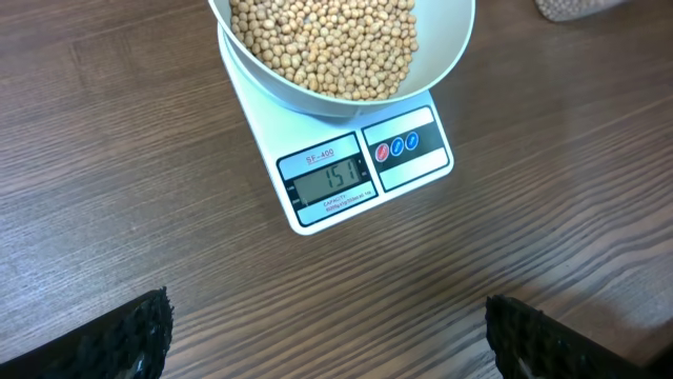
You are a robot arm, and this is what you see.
Along the camera's viewing axis, the scale located at (271,120) is 25 centimetres out.
The camera is separated from the spot at pixel (104,80) by 25 centimetres.
From the viewpoint of this photo, the spot at pixel (167,32) is 27 centimetres away.
Looking through the camera, the spot at pixel (399,155) is about 28 centimetres away.
The 3D distance between the scale located at (271,120) and the spot at pixel (104,80) comes to 13 centimetres.
In this image, the spot at pixel (652,123) is behind the spot at pixel (346,81) by roughly 14 centimetres.
The spot at pixel (323,128) is at a depth of 26 centimetres.
